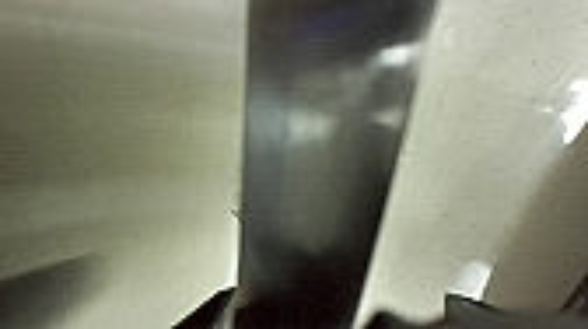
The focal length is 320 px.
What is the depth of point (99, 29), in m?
0.20
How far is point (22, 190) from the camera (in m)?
0.20
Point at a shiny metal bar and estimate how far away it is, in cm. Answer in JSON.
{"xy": [334, 47], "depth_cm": 7.2}
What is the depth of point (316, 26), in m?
0.07
